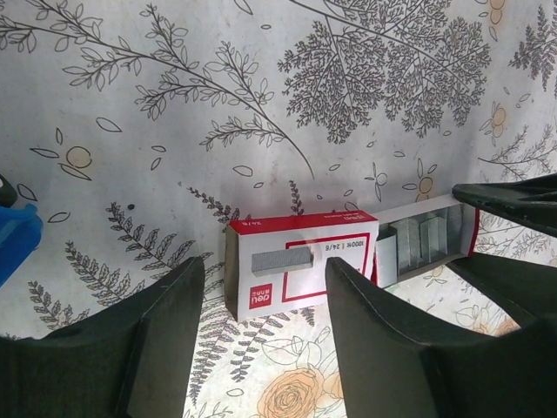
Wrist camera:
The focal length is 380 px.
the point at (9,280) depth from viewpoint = 121 mm
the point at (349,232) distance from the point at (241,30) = 90 mm
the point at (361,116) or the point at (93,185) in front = the point at (93,185)
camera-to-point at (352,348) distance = 103 mm
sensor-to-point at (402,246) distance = 187 mm
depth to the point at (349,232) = 160 mm
